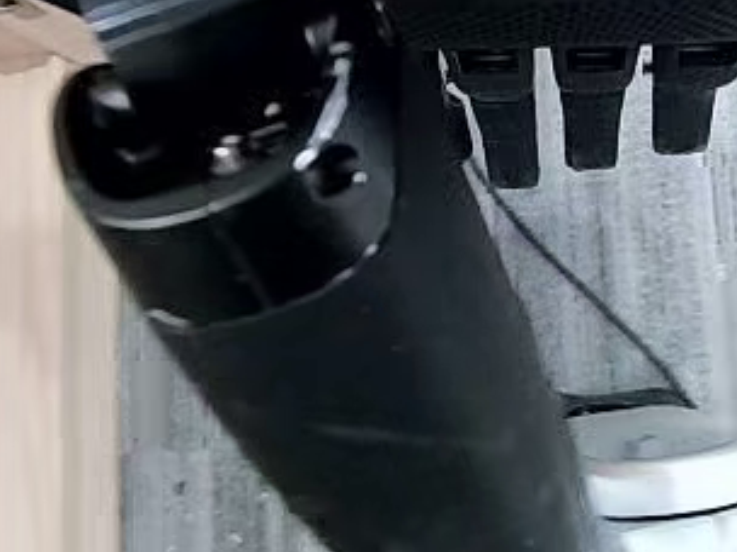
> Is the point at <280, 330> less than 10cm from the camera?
Yes.
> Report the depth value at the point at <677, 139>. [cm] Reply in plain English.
Maybe 12.9cm.
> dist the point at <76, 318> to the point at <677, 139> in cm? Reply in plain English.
About 57.6cm, straight-line.
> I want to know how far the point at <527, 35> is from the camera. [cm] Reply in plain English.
It's roughly 6.7cm from the lens.
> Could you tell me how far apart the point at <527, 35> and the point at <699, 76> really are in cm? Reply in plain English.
It comes to 4.5cm.
